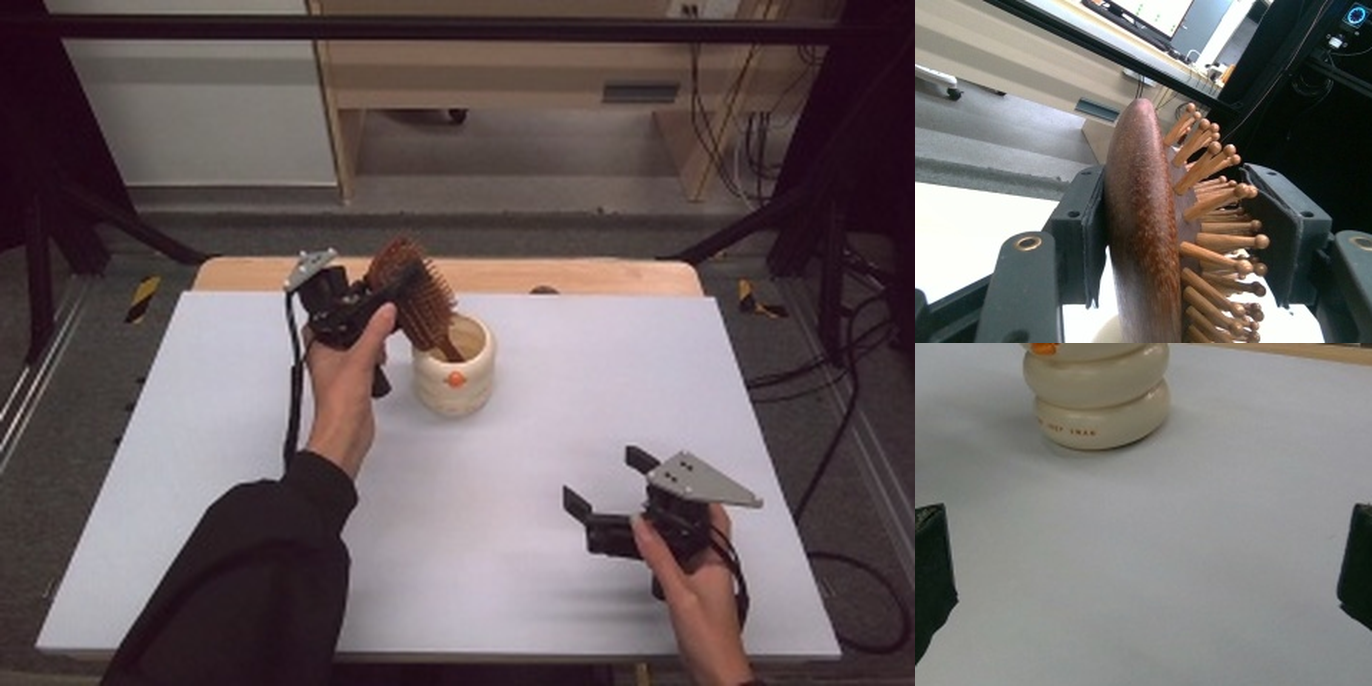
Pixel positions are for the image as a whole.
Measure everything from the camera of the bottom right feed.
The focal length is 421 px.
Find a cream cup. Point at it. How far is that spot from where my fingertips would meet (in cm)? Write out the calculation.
Where the fingertips would meet: pixel (1140, 517), depth ≈ 11.2 cm
Cream cup: pixel (1097, 359), depth ≈ 25.6 cm
Forward = object depth - fingertip depth = 25.6 - 11.2 = 14.4 cm
Right of the fingertips ≈ -1.5 cm
Down from the fingertips ≈ -8.8 cm
Total distance = sqrt(forward^2 + right^2 + down^2) = sqrt(14.4^2 + (-1.5)^2 + (-8.8)^2) = 16.9 cm
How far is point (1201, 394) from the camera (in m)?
0.351
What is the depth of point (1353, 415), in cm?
29.9
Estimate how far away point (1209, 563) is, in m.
0.207
